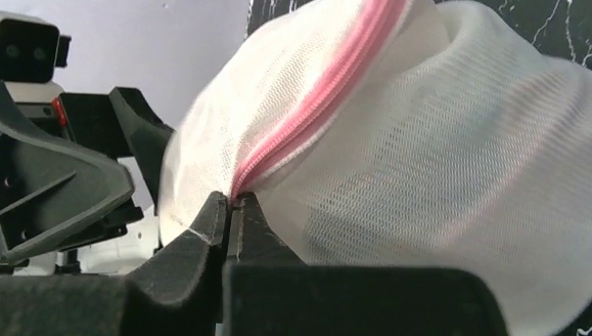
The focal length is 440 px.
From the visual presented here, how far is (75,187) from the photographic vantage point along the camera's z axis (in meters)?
0.200

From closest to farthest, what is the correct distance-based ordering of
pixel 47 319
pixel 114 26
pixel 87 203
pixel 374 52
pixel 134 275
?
pixel 47 319 < pixel 134 275 < pixel 374 52 < pixel 87 203 < pixel 114 26

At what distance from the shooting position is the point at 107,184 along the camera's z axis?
0.629 feet

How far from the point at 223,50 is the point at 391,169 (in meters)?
0.596

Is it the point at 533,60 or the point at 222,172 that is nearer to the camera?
the point at 222,172

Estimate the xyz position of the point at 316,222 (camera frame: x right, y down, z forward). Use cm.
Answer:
(0.6, 1.7, 14.3)

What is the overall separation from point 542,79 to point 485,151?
3.6 cm

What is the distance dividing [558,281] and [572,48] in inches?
4.70

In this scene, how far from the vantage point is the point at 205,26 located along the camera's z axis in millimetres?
668

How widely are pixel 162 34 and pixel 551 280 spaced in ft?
1.992

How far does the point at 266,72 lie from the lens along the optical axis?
151mm

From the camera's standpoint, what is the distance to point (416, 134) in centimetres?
14.7

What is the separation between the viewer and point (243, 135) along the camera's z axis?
138mm

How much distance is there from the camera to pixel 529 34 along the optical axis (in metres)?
0.252

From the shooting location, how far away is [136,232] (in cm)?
46.4

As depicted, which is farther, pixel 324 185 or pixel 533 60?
pixel 533 60

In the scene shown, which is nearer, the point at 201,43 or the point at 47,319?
the point at 47,319

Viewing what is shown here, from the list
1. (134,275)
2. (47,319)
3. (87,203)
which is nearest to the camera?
(47,319)

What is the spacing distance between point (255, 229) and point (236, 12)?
2.084 feet

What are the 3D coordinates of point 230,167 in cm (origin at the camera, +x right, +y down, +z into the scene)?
(-2.1, 0.0, 13.7)

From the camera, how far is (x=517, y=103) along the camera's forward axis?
6.24 inches

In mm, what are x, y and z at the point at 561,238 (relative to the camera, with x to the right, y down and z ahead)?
(99, 26, 176)

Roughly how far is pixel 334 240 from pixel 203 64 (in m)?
0.597
